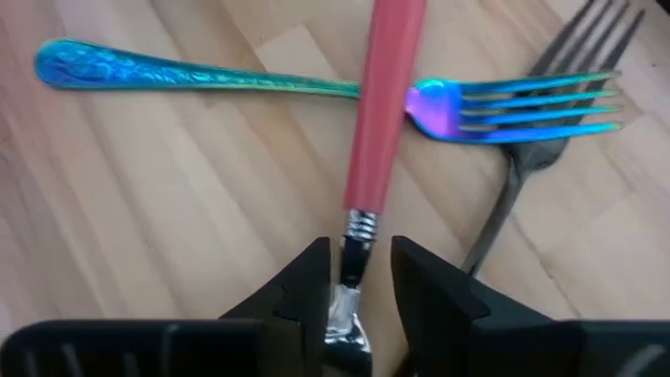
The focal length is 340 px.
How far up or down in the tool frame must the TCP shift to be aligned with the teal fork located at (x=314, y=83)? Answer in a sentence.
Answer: The up/down move of the end effector in its own frame that lines it up with the teal fork located at (x=314, y=83) is 0.049m up.
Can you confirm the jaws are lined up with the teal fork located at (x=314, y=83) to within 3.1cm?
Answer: No.
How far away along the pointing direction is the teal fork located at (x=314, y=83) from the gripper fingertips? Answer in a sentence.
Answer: The fingertips would come level with the teal fork located at (x=314, y=83) after a forward move of 0.038m.
